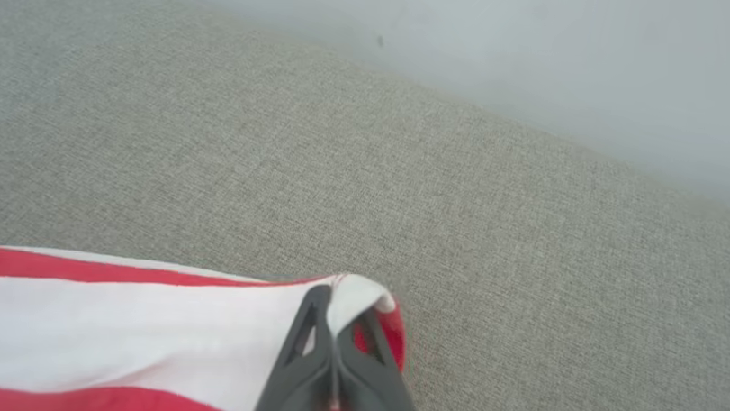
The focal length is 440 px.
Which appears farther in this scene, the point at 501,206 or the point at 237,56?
the point at 237,56

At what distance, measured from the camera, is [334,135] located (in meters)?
0.25

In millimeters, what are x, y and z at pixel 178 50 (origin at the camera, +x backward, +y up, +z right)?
(-283, 93, -114)

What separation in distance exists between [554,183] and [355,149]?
109mm

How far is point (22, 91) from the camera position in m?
0.24

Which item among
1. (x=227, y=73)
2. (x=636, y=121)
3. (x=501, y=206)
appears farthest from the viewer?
(x=636, y=121)

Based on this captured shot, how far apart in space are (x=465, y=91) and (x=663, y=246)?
0.888ft

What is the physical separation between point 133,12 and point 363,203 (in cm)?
21.2

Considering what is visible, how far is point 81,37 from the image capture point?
0.28 metres

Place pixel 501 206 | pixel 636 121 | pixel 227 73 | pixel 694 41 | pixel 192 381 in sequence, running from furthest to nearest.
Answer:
1. pixel 636 121
2. pixel 694 41
3. pixel 227 73
4. pixel 501 206
5. pixel 192 381

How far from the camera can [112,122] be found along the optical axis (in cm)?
23.6

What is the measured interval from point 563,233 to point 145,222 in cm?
20.1

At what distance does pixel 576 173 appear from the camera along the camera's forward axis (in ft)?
0.84

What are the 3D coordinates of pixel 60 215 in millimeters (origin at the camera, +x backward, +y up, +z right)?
(-197, -4, -139)

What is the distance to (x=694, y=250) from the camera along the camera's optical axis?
0.23 m

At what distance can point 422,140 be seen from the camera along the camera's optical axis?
0.842 ft

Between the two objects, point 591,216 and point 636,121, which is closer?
point 591,216

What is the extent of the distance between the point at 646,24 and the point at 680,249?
205 millimetres

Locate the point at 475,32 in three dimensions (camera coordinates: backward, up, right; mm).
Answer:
(-418, 148, 95)

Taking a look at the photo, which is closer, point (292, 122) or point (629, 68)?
point (292, 122)

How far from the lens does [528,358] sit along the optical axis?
176 mm

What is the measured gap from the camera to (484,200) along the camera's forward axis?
231 mm

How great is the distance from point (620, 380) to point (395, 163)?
5.76 inches
